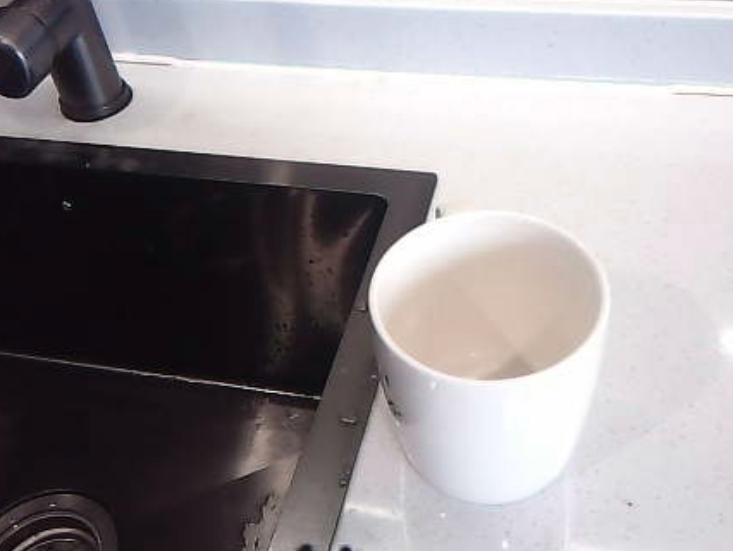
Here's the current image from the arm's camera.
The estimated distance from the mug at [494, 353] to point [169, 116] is 302 millimetres.
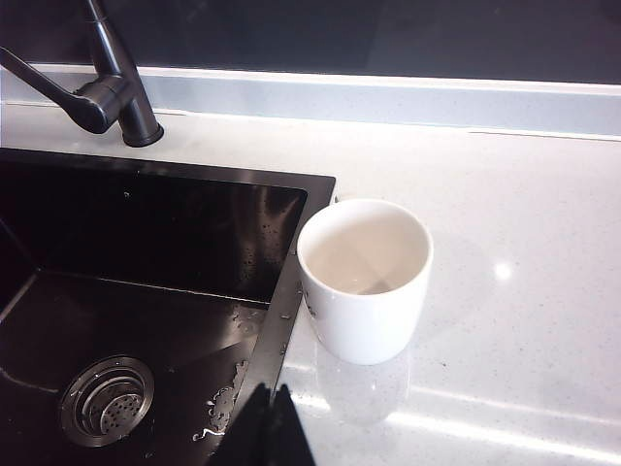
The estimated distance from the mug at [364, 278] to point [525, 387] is 136 millimetres.
